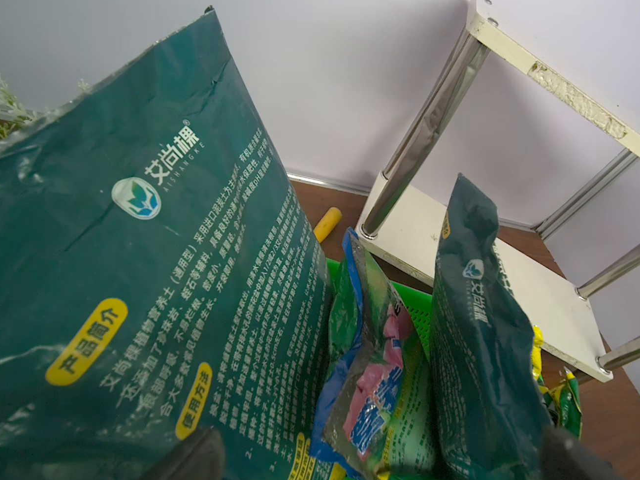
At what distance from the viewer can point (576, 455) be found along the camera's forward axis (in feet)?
0.218

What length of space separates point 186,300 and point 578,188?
0.909 metres

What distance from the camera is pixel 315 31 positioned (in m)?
0.458

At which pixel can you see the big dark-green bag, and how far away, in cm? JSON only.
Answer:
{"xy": [133, 258], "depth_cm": 14.3}

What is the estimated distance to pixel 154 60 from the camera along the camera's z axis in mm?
162

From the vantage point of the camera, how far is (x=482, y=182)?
2.288 feet

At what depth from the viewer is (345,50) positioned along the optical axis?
1.562 feet

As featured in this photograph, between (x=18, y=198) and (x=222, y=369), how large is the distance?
99 mm

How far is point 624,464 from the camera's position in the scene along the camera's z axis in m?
0.457

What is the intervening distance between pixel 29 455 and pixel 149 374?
35 mm

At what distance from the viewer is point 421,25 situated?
45.3cm

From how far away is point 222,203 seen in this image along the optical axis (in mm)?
189

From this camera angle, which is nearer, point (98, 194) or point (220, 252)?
point (98, 194)

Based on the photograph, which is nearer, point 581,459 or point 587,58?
point 581,459

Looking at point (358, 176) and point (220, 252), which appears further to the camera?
point (358, 176)

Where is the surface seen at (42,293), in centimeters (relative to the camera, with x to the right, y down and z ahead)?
(-8.4, 1.6, 12.0)

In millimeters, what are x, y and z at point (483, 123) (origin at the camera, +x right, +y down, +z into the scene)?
(316, -209, 593)
